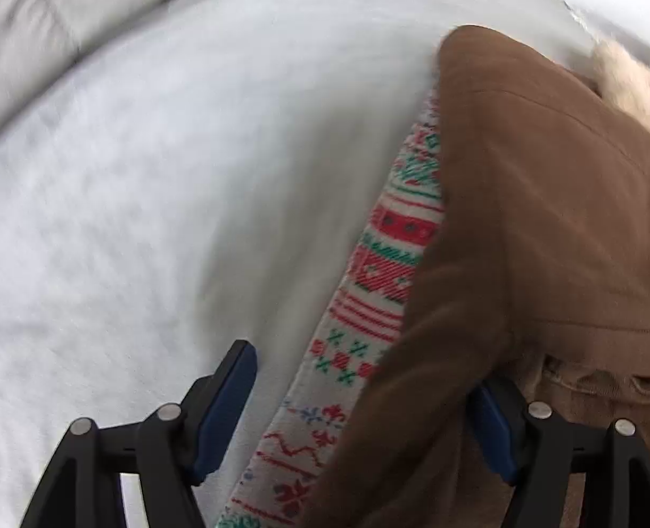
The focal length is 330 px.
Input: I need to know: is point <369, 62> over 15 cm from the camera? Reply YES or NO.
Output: YES
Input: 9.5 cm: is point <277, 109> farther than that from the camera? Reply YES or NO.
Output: YES
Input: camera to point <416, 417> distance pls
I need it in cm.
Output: Close to 8.4 cm.
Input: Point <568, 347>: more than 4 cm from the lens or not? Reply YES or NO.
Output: YES
